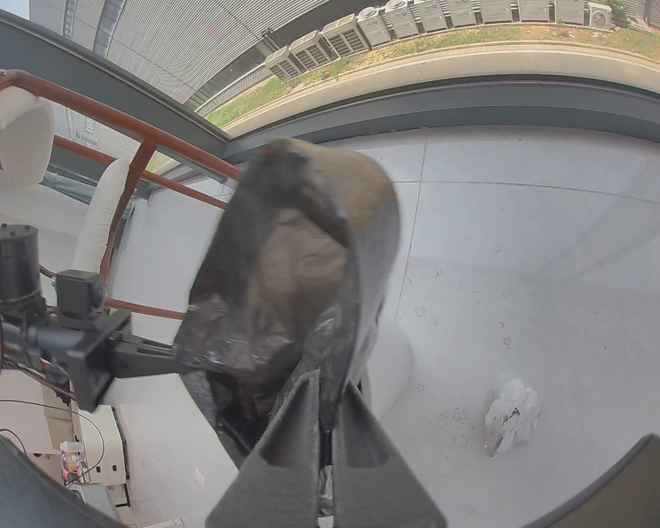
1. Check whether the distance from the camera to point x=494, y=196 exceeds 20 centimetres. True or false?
True.
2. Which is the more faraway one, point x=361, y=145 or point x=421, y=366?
Point x=361, y=145.
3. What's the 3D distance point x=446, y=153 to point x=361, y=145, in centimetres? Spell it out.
Twenty-one centimetres.
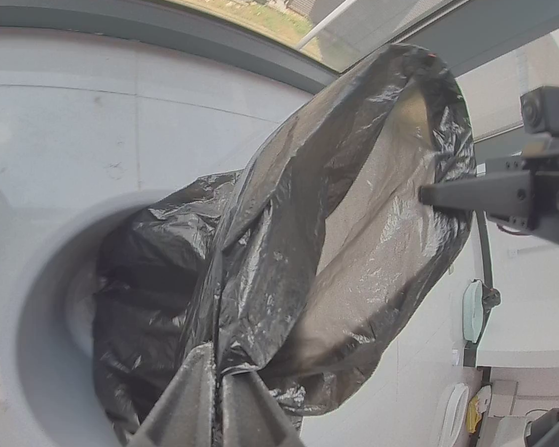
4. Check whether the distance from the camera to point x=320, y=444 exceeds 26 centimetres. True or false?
True.
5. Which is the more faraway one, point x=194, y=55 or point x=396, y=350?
Point x=396, y=350.
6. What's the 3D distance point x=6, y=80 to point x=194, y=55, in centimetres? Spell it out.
Thirty-seven centimetres.
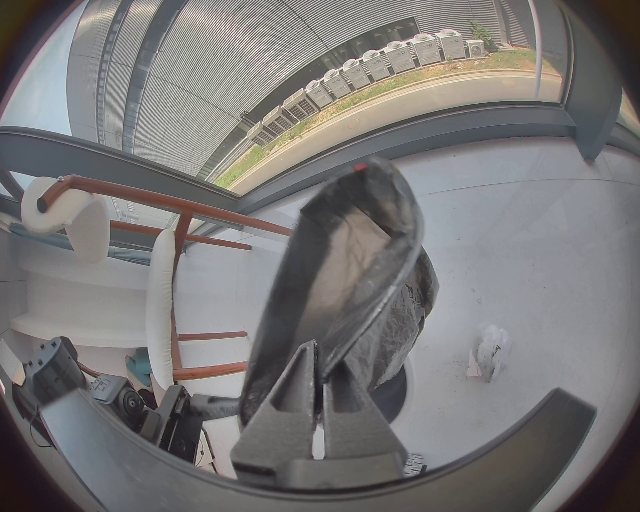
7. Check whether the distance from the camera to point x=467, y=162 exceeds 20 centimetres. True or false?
True.
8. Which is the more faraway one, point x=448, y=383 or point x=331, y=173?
Point x=331, y=173.
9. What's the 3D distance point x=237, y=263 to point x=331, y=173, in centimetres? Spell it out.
Sixty-four centimetres.
